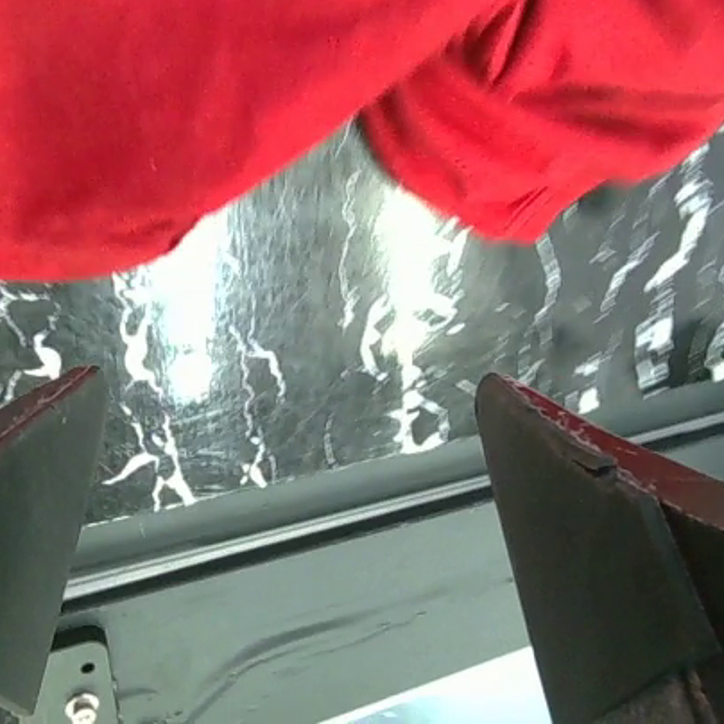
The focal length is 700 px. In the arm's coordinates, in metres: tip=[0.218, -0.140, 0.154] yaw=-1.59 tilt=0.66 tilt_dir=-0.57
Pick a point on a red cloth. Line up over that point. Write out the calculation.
Red cloth: at (92, 47)
Going straight down, the gripper lands at: (166, 254)
Gap right in the image ~ -0.021 m
Gap up in the image ~ 0.073 m
Image right, in the arm's axes = (cos(yaw), sin(yaw)) = (cos(-1.59), sin(-1.59)) = (-0.019, -1.000)
Image up, in the arm's axes = (-sin(yaw), cos(yaw)) = (1.000, -0.019)
Move = gap right * image right + gap up * image up = -0.021 * (-0.019, -1.000) + 0.073 * (1.000, -0.019) = (0.073, 0.020) m
Target = tip + move = (0.218, -0.140) + (0.073, 0.020) = (0.291, -0.120) m
Distance to move = sqrt(0.073**2 + 0.020**2) = 0.076 m
Already lined up (within 0.02 m)? 0.076 >= 0.02, so no
